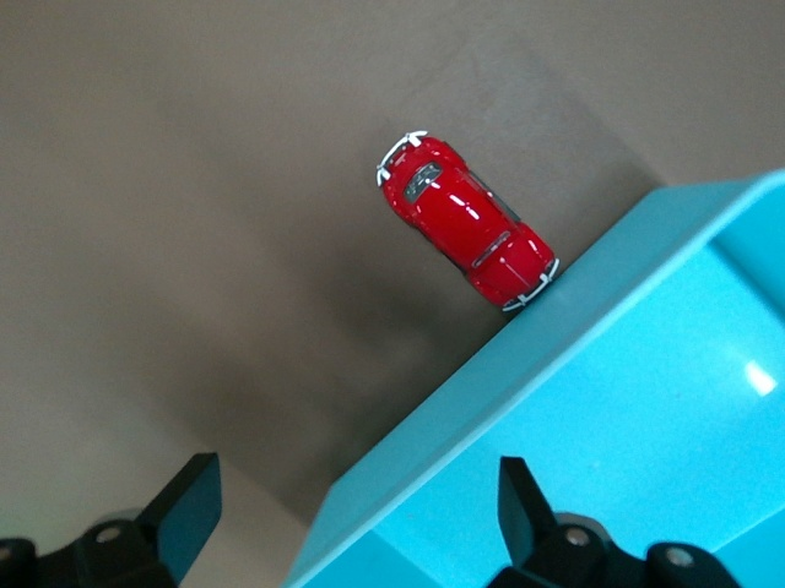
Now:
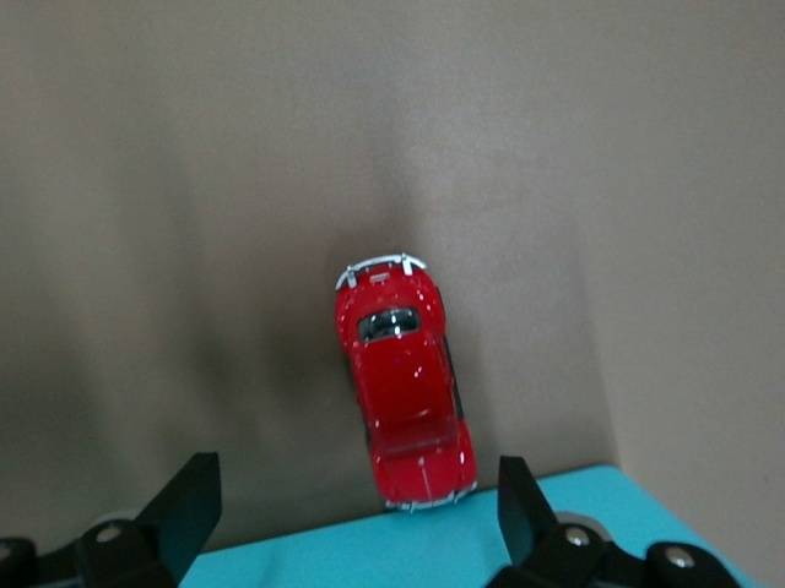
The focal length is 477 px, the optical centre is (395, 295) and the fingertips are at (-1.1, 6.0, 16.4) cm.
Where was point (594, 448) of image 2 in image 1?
[636, 185]
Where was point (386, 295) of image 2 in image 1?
[411, 166]
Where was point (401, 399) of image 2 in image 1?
[460, 225]
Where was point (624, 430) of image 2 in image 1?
[653, 155]
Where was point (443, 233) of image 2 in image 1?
[426, 103]
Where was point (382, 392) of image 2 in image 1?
[445, 229]
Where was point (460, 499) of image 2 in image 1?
[554, 277]
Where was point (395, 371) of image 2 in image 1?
[445, 210]
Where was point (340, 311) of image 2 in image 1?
[390, 199]
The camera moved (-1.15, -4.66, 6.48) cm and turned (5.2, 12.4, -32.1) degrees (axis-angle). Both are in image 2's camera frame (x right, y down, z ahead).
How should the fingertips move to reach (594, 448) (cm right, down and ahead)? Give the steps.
Same point in image 1: (636, 185)
Lens distortion: small
Corrected for the turn = (636, 185) rotated by (-5.2, -12.4, 32.1) degrees = (529, 340)
Shift in y = 340 − 448 = -108 px
Pixels from centre = 340 − 295 = 45 px
Depth = (focal length × move down − pixels from centre × move ahead) ÷ shift = (477 × (-4.66) − 45 × 6.48) ÷ (-108) = (-2222.82 − 291.6) ÷ (-108) = -2514.42 ÷ (-108) = 23.3 cm
Right of the camera = (x − centre x) × depth ÷ focal length = (594 − 395) × 23.3 ÷ 477 = 9.7 cm
Down from the camera = (y − centre y) × depth ÷ focal length = (448 − 295) × 23.3 ÷ 477 = 7.5 cm
Offset = (right, down, depth) − fingertips = (9.7, 7.5, 23.3) − (-1.1, 6.0, 16.4) = (10.8, 1.5, 6.9) cm
Between the fingers? no
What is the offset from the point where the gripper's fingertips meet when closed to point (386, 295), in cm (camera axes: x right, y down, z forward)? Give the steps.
Same point in image 1: (411, 166)
Lens distortion: small
Corrected for the turn = (411, 166) rotated by (-5.2, -12.4, 32.1) degrees = (367, 209)
Shift in y = 209 − 295 = -86 px
Pixels from centre = 209 − 295 = -86 px
Depth = (focal length × move down − pixels from centre × move ahead) ÷ shift = (477 × (-4.66) − (-86) × 6.48) ÷ (-86) = (-2222.82 − (-557.28)) ÷ (-86) = -1665.54 ÷ (-86) = 19.4 cm
Right of the camera = (x − centre x) × depth ÷ focal length = (386 − 395) × 19.4 ÷ 477 = -0.4 cm
Down from the camera = (y − centre y) × depth ÷ focal length = (295 − 295) × 19.4 ÷ 477 = 0.0 cm
Offset = (right, down, depth) − fingertips = (-0.4, 0.0, 19.4) − (-1.1, 6.0, 16.4) = (0.7, -6.0, 3.0) cm
Between the fingers? no
